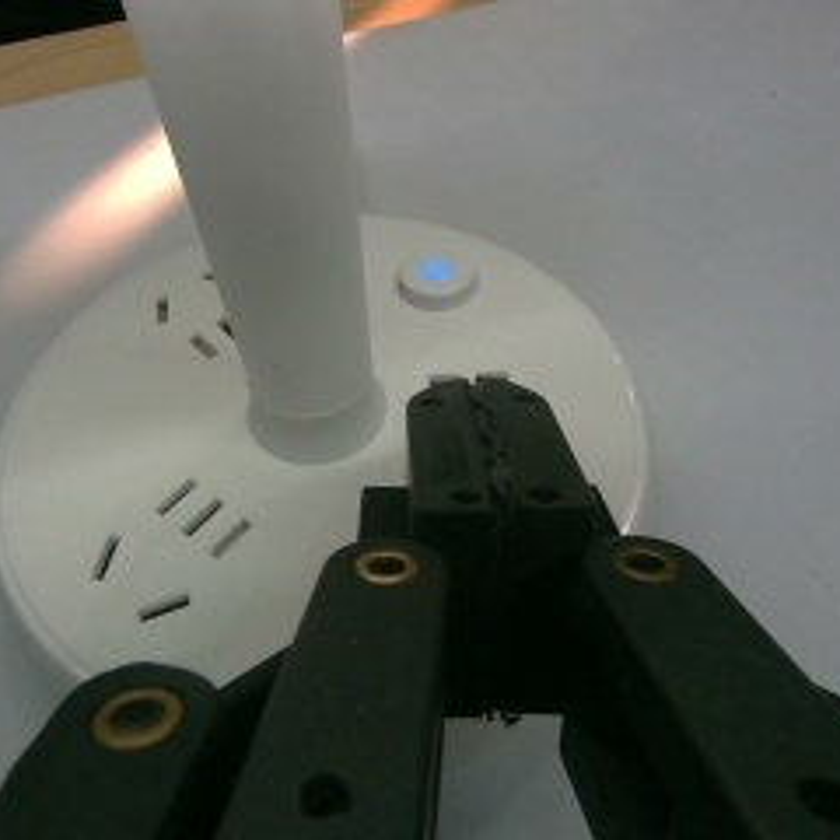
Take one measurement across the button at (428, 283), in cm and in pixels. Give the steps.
Actual size ≈ 1.5 cm
Edges: (400, 283), (474, 283)
Apparent size = 474 − 400 = 74 px
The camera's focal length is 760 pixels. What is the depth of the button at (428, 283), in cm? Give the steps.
Distance from the camera = focal length × actual size / apparent size = 760 × 1.5 / 74 = 15.4 cm
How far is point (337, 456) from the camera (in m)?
0.129
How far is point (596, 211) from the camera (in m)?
0.216
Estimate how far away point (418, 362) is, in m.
0.142
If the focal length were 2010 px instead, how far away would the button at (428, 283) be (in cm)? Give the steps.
Distance from the camera = focal length × actual size / apparent size = 2010 × 1.5 / 74 = 40.7 cm
